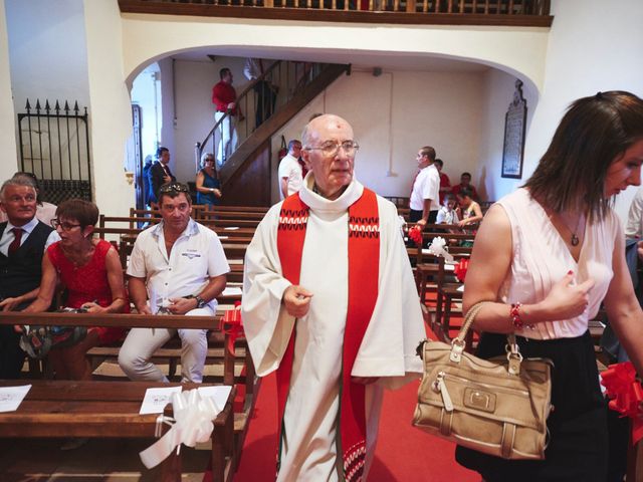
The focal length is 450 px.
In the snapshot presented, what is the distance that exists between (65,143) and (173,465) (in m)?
6.23

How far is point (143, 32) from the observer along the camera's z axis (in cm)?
655

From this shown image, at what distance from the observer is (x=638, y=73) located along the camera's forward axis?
5.10m

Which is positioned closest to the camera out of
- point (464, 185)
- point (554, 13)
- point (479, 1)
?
point (554, 13)

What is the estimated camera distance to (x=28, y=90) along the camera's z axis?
6461 mm

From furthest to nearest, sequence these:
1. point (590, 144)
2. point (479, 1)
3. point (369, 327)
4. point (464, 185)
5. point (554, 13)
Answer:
point (464, 185) > point (479, 1) > point (554, 13) > point (369, 327) > point (590, 144)

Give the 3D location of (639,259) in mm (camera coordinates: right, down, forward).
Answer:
(2061, 120, 2939)

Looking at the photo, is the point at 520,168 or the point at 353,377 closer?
the point at 353,377

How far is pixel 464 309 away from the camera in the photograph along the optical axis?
138 cm

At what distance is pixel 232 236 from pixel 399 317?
175 inches

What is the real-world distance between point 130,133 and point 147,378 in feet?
18.2

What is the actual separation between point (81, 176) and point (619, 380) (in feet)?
23.1

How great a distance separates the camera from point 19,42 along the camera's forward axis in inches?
249

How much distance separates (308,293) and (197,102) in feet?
35.1

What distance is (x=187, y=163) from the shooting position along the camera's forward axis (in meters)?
11.4

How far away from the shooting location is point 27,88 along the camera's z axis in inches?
254

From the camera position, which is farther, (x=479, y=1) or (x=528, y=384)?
(x=479, y=1)

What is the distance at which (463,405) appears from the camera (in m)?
1.25

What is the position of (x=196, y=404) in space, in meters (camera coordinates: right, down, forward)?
(-0.44, 0.58, 1.60)

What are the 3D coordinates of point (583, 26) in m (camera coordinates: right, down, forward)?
(3.44, -2.82, 5.96)

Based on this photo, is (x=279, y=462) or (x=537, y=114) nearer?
(x=279, y=462)

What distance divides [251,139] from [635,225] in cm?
815

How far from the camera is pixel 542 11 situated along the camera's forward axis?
6746 mm
